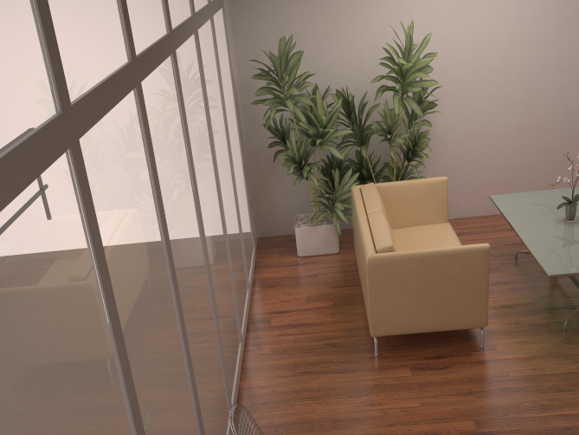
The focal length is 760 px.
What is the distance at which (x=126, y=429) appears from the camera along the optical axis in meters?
2.45

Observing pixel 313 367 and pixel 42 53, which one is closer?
pixel 42 53

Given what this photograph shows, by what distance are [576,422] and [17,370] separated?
3947 mm

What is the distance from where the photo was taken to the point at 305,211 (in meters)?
8.34

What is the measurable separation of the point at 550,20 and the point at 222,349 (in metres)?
4.88

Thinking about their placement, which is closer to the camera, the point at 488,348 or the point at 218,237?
the point at 218,237

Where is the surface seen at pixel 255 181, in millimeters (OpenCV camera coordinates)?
(-359, -371, 8242)

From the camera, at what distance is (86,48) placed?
2546mm

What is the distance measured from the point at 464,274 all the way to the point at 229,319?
5.55 feet

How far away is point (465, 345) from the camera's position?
572 cm

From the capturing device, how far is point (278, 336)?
615cm

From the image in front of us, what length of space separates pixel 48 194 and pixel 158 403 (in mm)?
1229

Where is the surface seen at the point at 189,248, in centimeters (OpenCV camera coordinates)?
(-53, 16, 406)

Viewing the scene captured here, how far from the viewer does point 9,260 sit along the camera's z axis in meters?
1.70

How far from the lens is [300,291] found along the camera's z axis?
6.95 metres

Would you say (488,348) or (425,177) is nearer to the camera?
(488,348)

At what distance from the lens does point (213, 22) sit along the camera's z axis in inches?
242

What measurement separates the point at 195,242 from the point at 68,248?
2.13 metres

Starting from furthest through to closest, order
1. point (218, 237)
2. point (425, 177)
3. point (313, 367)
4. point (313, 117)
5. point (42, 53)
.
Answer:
1. point (425, 177)
2. point (313, 117)
3. point (313, 367)
4. point (218, 237)
5. point (42, 53)

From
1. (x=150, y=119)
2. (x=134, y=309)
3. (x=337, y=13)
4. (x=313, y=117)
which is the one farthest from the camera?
(x=337, y=13)

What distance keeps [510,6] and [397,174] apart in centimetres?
183

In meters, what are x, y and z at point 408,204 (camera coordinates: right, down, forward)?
(1.07, -0.11, 7.07)

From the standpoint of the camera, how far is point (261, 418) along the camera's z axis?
16.5 ft
